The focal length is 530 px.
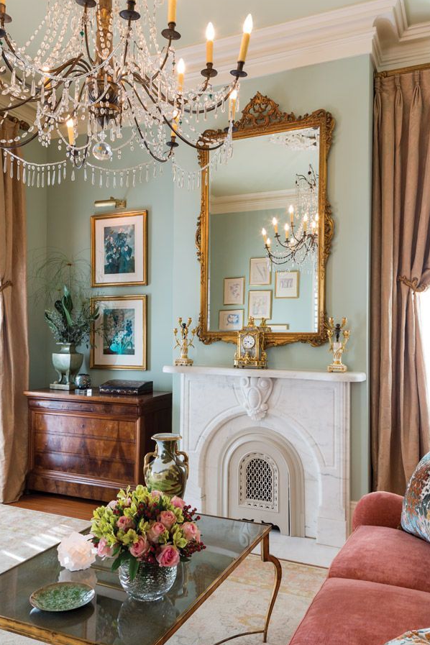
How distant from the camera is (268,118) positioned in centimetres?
349

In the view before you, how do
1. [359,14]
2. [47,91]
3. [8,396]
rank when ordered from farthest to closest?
[8,396], [359,14], [47,91]

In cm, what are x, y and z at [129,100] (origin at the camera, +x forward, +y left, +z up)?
(225, 36, 94)

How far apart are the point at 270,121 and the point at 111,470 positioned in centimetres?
264

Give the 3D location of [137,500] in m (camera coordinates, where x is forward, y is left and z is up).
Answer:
(1.67, 0.24, -0.56)

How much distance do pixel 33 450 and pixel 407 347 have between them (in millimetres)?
2838

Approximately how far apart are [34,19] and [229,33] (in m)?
1.21

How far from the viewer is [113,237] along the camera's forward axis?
175 inches

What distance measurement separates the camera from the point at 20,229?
4209 mm

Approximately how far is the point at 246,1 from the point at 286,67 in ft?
1.69

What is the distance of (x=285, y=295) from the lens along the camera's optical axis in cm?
343

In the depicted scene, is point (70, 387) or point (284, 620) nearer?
point (284, 620)

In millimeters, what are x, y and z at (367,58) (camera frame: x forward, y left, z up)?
(3246, -923, 1597)

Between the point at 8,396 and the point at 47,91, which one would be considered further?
the point at 8,396

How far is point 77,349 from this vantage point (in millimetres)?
4533

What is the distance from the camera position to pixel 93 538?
5.68ft

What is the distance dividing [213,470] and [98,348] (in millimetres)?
1534

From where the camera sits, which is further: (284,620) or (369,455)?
(369,455)

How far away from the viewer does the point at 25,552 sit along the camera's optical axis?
3003 millimetres

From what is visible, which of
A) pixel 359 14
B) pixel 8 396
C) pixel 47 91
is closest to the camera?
pixel 47 91

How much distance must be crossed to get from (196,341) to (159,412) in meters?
0.69

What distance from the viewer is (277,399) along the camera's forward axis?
333 centimetres

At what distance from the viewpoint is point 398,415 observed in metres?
3.34
